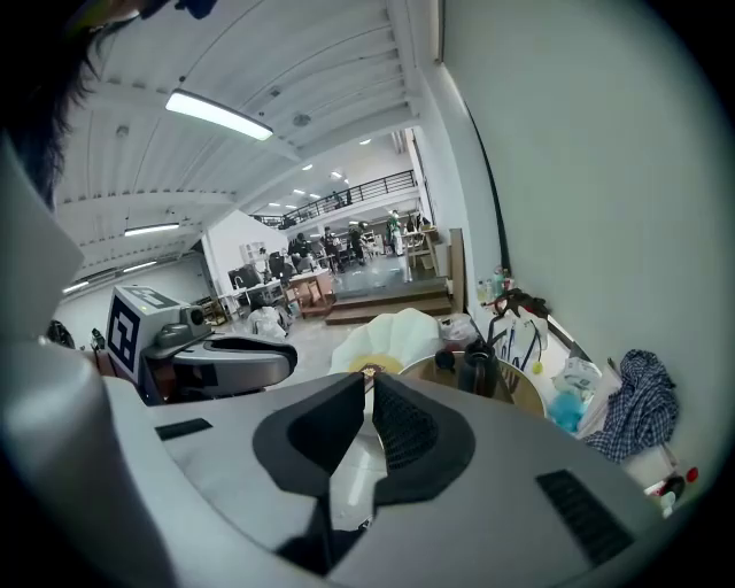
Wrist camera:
I need to know which is nearer the camera, the teapot at (476, 371) or the surface at (361, 314). Answer in JSON.
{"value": "teapot at (476, 371)"}

I need to know which is nearer the camera, the surface at (462, 365) or the surface at (244, 147). Answer in JSON.
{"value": "surface at (462, 365)"}

I need to know which is nearer the camera, the surface at (277, 152) or the surface at (458, 177). Answer in JSON.
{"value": "surface at (458, 177)"}

I need to know which is nearer the camera, the surface at (459, 291) or the surface at (402, 283). Answer in JSON.
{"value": "surface at (459, 291)"}

Give the 3D distance separating the teapot at (476, 371) and the surface at (277, 152). (in centimeters) Answer in JSON.
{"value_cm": 315}

dist the surface at (361, 314) to the surface at (459, 291) in centimeters? Answer in JSON.
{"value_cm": 135}

